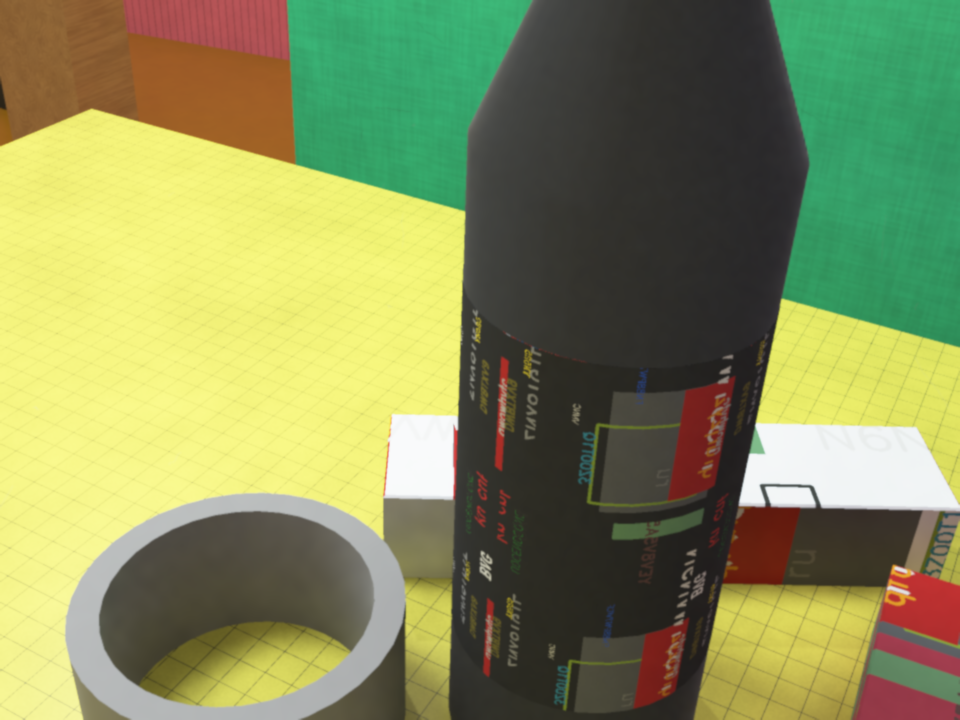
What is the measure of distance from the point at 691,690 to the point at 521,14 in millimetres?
612

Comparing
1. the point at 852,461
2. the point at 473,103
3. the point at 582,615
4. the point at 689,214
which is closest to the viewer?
the point at 689,214

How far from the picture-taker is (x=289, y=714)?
0.292 m

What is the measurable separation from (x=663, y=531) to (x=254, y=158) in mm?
490

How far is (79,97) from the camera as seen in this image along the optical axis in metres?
1.876

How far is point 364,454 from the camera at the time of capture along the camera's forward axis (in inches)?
18.10

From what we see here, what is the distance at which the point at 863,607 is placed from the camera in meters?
0.399

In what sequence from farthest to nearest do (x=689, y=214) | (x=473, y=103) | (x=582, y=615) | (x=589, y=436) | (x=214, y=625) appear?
(x=473, y=103)
(x=214, y=625)
(x=582, y=615)
(x=589, y=436)
(x=689, y=214)

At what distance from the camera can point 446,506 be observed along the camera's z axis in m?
0.384

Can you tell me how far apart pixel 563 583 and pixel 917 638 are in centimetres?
13.0

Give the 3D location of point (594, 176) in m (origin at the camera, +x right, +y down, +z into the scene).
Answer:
(0.023, -0.036, 0.227)

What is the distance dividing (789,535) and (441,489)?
4.72 inches

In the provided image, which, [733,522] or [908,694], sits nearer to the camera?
[733,522]

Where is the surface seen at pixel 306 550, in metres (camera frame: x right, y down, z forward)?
(-0.055, 0.060, 0.362)

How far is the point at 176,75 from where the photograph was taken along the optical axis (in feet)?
11.392

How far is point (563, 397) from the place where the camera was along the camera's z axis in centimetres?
25.4

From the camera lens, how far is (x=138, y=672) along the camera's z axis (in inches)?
14.04

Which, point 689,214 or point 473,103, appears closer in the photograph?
point 689,214

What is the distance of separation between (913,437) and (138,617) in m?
0.276

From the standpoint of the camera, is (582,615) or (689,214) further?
(582,615)

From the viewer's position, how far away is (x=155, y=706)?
0.292m

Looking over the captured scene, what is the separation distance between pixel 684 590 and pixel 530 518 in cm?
4.6

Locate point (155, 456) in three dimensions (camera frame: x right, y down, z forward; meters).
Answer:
(-0.128, 0.038, 0.454)
